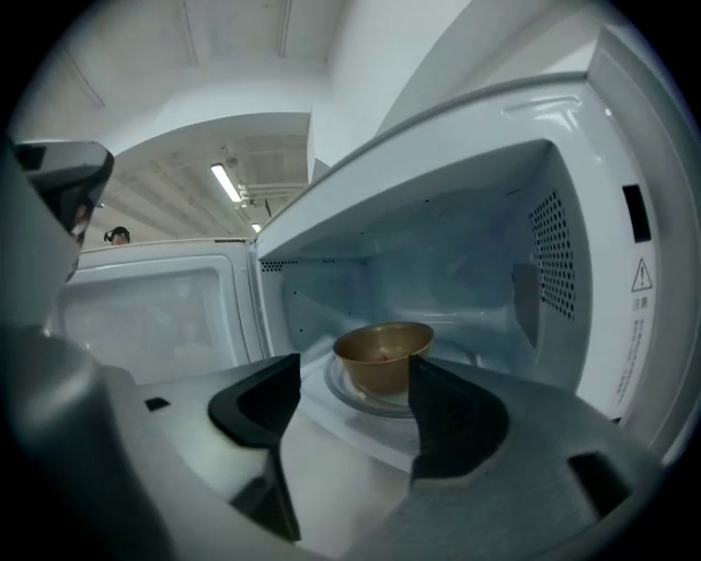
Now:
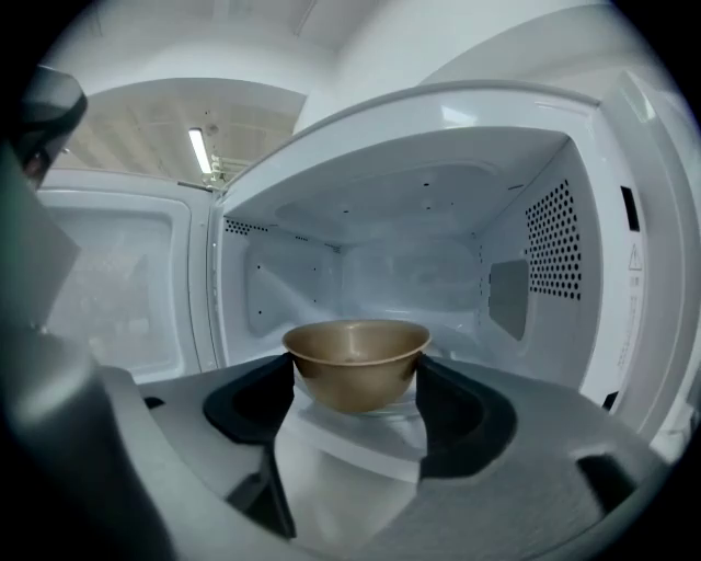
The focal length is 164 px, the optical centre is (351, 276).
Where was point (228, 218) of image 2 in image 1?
[262, 261]
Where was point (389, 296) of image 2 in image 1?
[420, 299]
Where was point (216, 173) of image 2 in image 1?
[245, 200]
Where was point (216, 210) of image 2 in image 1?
[251, 255]
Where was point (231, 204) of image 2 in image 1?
[263, 250]
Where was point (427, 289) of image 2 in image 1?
[457, 289]
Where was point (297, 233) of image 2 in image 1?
[324, 257]
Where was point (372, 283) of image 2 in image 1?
[403, 288]
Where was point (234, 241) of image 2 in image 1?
[271, 277]
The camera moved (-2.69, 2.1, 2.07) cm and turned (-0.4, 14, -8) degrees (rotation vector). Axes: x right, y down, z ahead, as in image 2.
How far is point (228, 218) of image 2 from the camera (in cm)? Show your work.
Match in image 1: (262, 261)
Lens distortion: too large to triangulate
Depth ≈ 15.7 cm
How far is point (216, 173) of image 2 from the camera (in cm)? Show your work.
Match in image 1: (245, 200)
Lens distortion: too large to triangulate
Depth ≈ 227.3 cm
